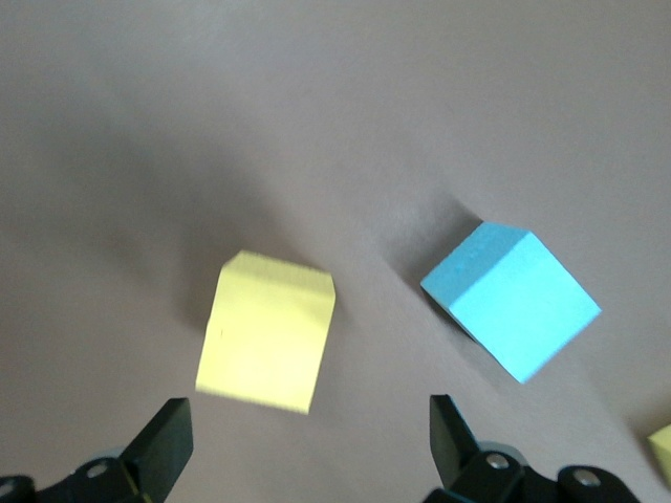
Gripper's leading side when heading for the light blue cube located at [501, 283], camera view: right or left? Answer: right
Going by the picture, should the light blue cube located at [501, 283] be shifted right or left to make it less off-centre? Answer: left
